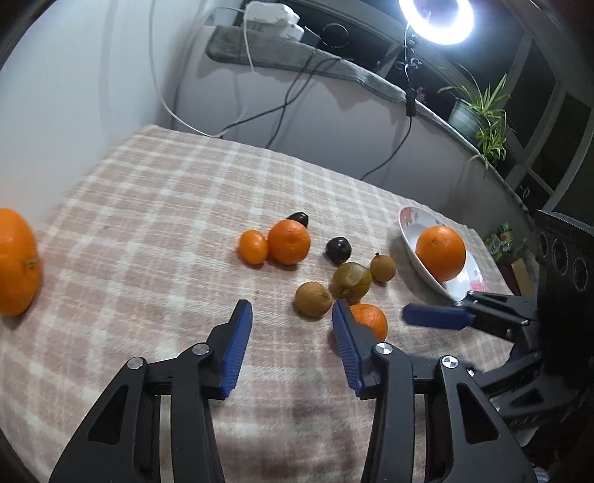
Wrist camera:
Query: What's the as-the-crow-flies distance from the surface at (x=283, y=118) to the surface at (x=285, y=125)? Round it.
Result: 2 cm
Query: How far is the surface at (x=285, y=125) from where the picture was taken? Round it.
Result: 45 cm
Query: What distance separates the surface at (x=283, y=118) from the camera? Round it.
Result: 44 cm
